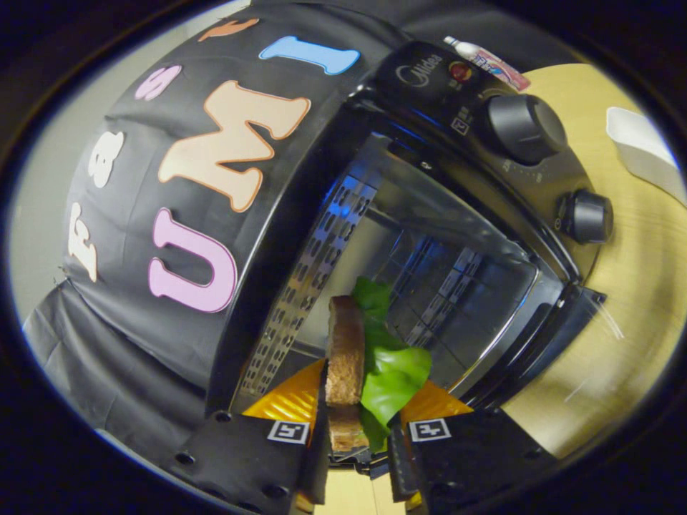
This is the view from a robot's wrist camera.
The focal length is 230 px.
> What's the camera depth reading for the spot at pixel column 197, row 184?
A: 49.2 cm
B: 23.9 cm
A: 49.2 cm
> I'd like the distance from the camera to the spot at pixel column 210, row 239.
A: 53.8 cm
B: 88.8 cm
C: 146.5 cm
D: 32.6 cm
A: 53.8 cm
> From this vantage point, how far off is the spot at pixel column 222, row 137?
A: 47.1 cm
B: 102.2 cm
A: 47.1 cm
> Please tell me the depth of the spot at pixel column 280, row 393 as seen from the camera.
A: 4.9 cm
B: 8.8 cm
B: 8.8 cm
